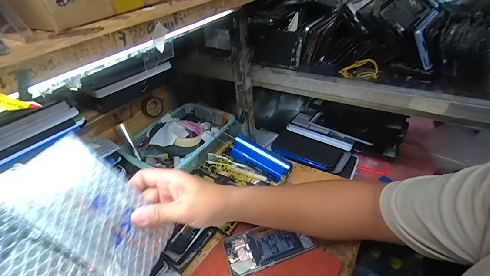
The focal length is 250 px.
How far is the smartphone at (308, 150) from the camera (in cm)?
65.0
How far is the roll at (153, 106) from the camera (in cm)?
65.1
